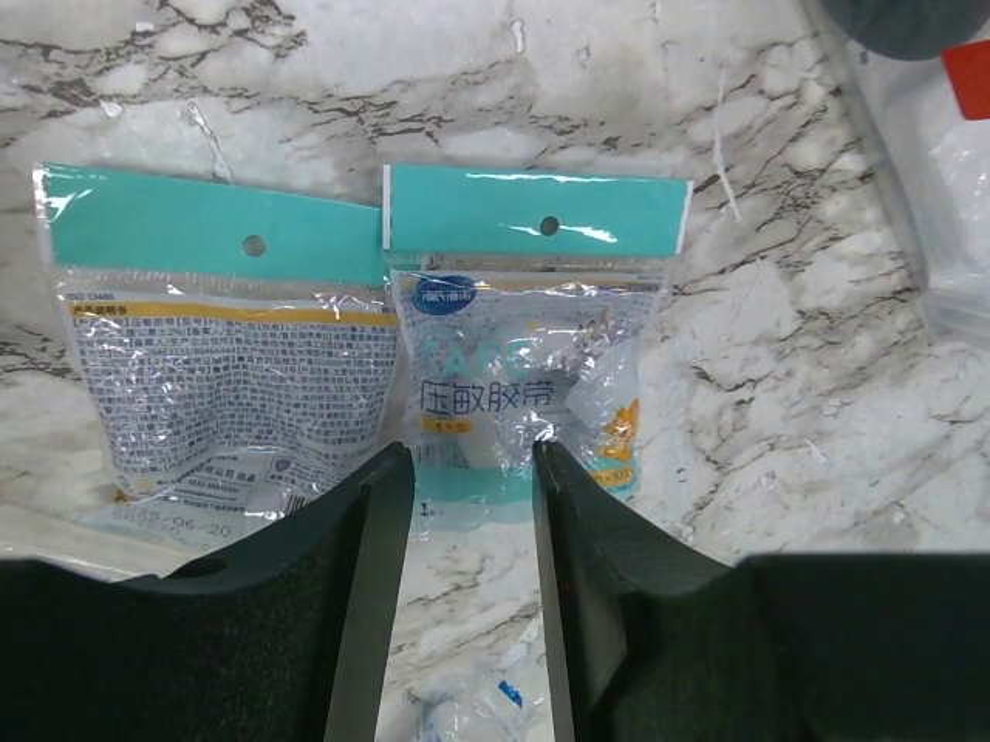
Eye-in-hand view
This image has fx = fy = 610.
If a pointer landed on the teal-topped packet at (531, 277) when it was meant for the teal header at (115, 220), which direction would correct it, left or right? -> left
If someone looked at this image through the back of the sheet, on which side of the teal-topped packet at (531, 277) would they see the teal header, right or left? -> right
